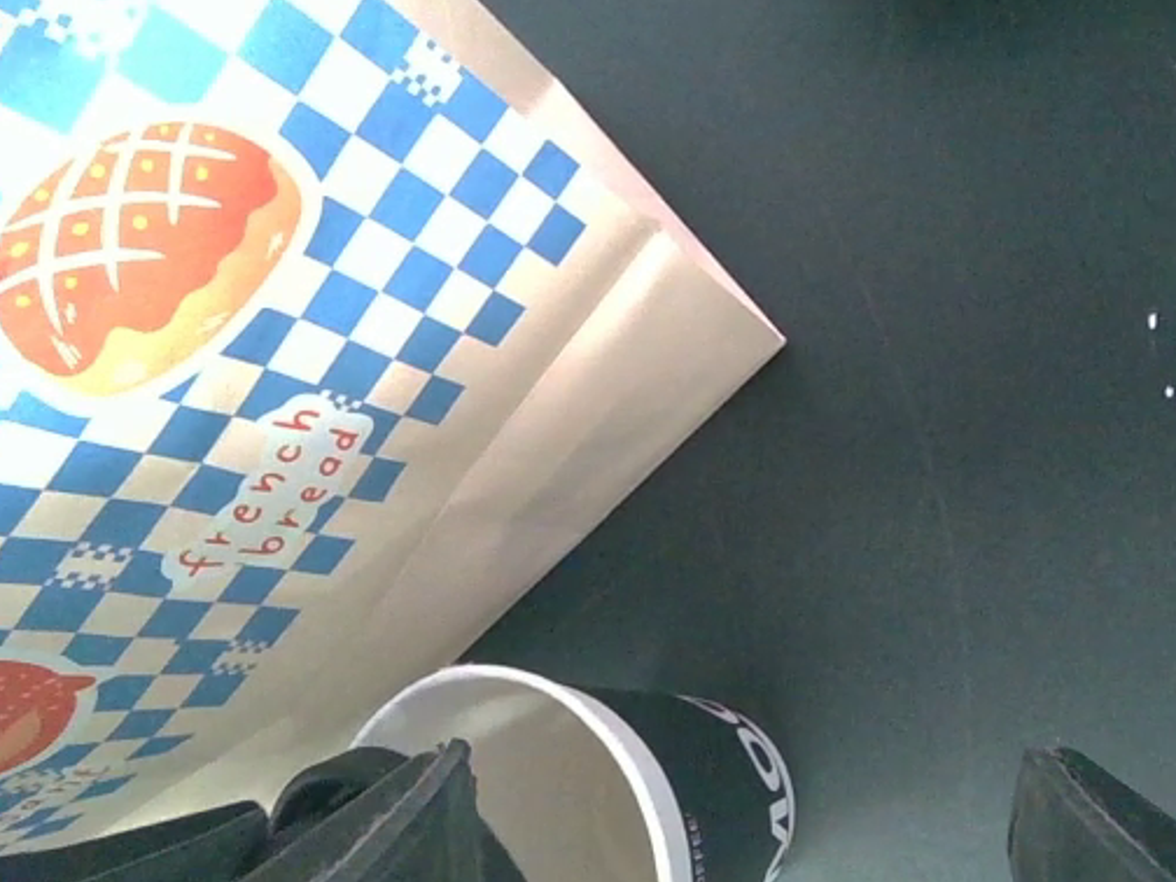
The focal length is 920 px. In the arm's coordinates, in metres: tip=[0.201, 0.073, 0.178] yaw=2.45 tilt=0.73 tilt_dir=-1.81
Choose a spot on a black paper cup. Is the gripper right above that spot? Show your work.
Black paper cup: at (666, 871)
Going straight down, the gripper lands at: (976, 710)
Gap right in the picture ≈ -0.041 m
Gap up in the picture ≈ -0.024 m
Picture right, in the arm's axes = (cos(yaw), sin(yaw)) = (cos(2.45), sin(2.45)) = (-0.770, 0.638)
Picture up, in the arm's axes = (-sin(yaw), cos(yaw)) = (-0.638, -0.770)
Move = gap right × picture right + gap up × picture up = -0.041 × (-0.770, 0.638) + (-0.024) × (-0.638, -0.770) = (0.047, -0.008) m
New position = tip + move = (0.201, 0.073) + (0.047, -0.008) = (0.248, 0.065) m
Distance to move = √(0.047² + (-0.008)²) = 0.048 m
Lined up (within 0.02 m)? 0.048 ≥ 0.02, so no
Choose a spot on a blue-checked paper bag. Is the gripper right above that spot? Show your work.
Blue-checked paper bag: at (323, 323)
Going straight down, the gripper lands at: (976, 710)
Gap right in the picture ≈ -0.100 m
Gap up in the picture ≈ 0.078 m
Picture right, in the arm's axes = (cos(yaw), sin(yaw)) = (cos(2.45), sin(2.45)) = (-0.770, 0.638)
Picture up, in the arm's axes = (-sin(yaw), cos(yaw)) = (-0.638, -0.770)
Move = gap right × picture right + gap up × picture up = -0.100 × (-0.770, 0.638) + 0.078 × (-0.638, -0.770) = (0.027, -0.124) m
New position = tip + move = (0.201, 0.073) + (0.027, -0.124) = (0.228, -0.051) m
Distance to move = √(0.027² + (-0.124)²) = 0.127 m
Lined up (within 0.02 m)? 0.127 ≥ 0.02, so no
